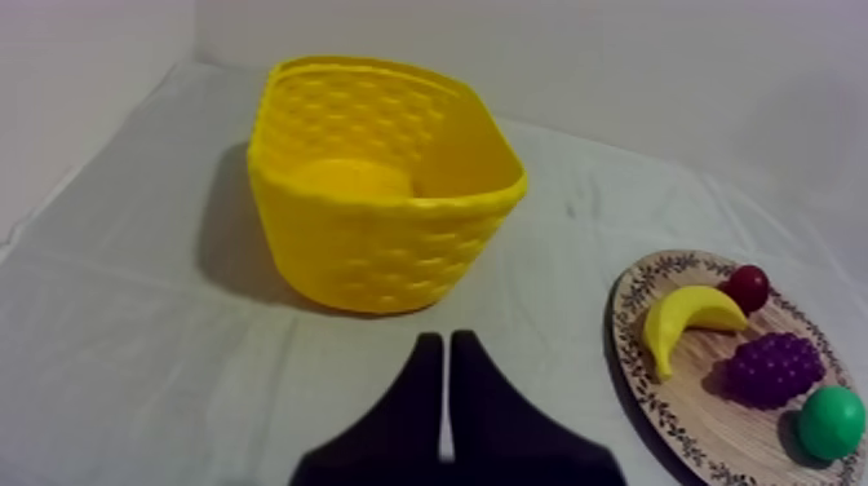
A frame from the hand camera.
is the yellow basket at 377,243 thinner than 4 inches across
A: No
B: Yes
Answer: A
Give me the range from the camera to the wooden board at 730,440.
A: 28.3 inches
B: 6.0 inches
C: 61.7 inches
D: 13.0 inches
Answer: D
